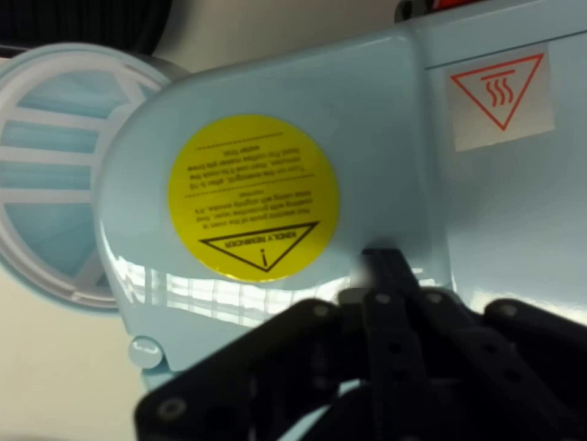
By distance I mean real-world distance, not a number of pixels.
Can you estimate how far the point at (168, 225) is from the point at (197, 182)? 21 millimetres
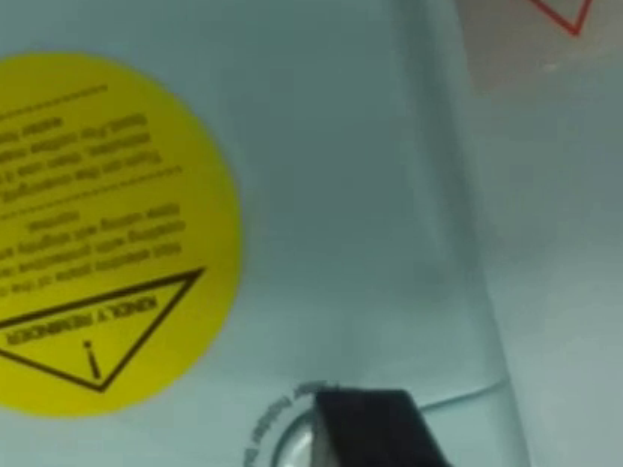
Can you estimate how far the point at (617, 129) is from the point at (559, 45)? 18 millimetres
